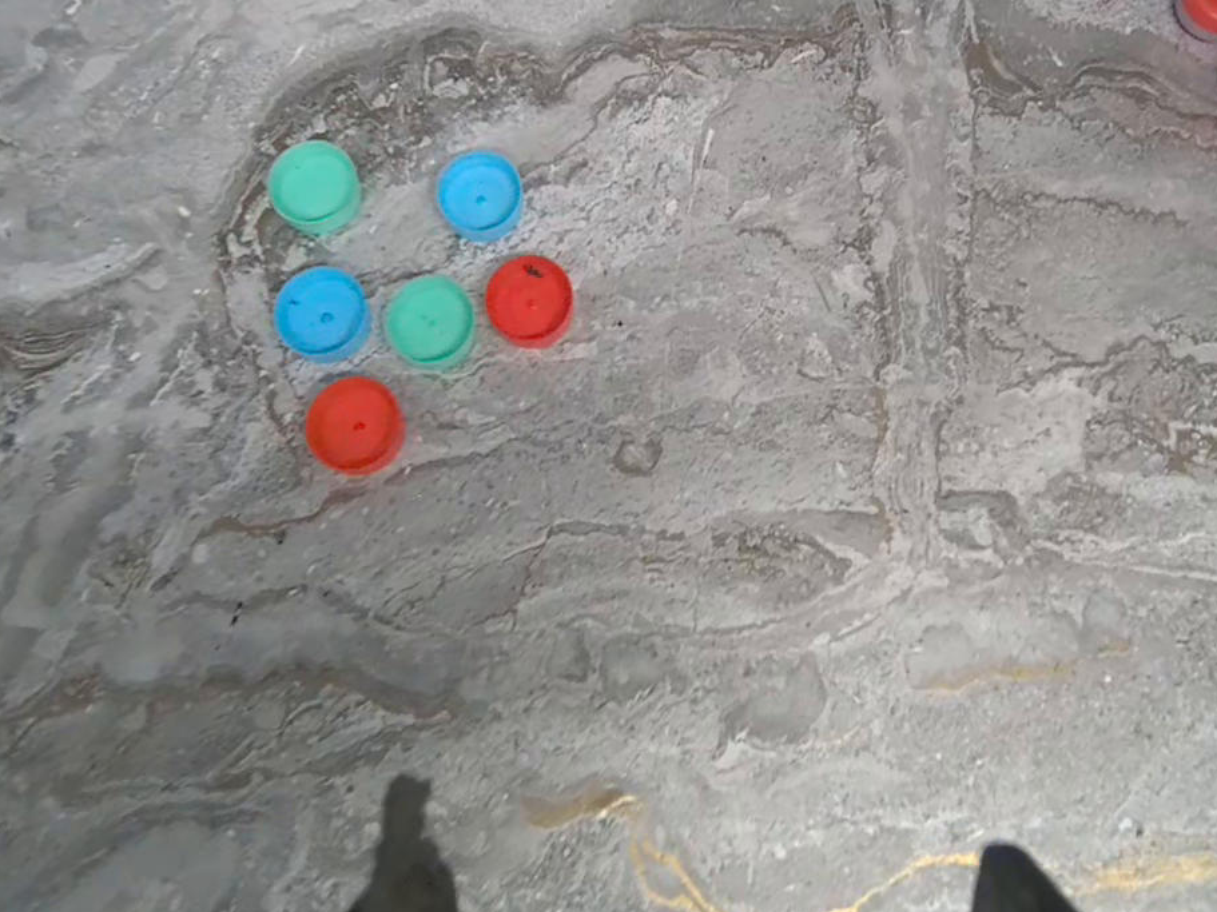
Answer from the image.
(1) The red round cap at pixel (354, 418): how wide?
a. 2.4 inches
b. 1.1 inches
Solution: b. 1.1 inches
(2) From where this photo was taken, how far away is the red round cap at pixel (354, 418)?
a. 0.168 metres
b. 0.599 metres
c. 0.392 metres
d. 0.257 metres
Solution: d. 0.257 metres
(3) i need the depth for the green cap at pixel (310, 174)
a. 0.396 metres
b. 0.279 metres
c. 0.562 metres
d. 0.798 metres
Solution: b. 0.279 metres
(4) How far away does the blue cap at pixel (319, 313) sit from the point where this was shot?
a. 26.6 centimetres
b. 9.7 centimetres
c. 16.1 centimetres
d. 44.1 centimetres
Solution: a. 26.6 centimetres
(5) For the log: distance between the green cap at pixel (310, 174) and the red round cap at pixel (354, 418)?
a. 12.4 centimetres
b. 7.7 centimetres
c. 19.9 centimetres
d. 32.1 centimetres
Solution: b. 7.7 centimetres
